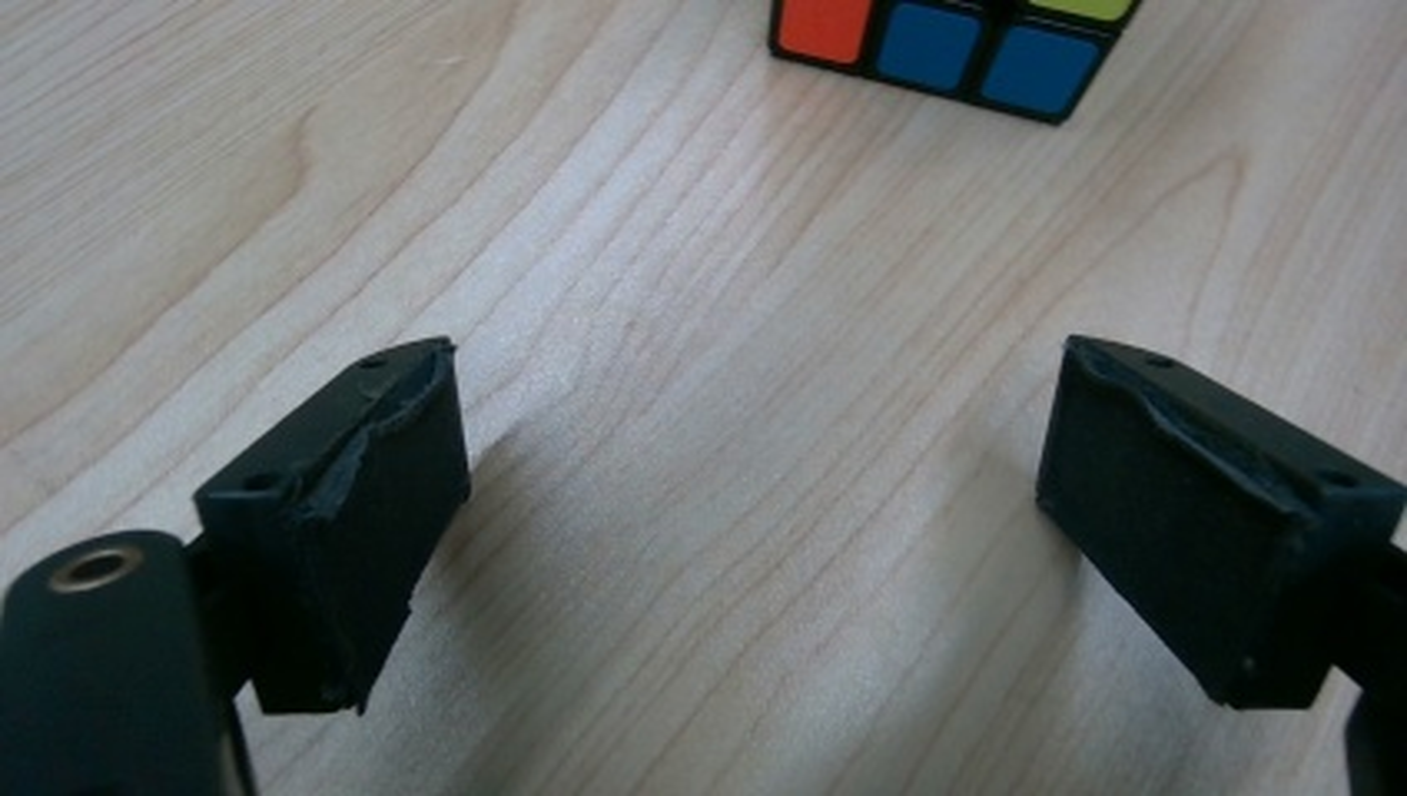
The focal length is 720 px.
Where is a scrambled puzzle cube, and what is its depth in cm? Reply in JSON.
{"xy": [1000, 54], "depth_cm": 11.8}
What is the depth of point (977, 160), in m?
0.125
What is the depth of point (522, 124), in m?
0.128
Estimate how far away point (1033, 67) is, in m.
0.119
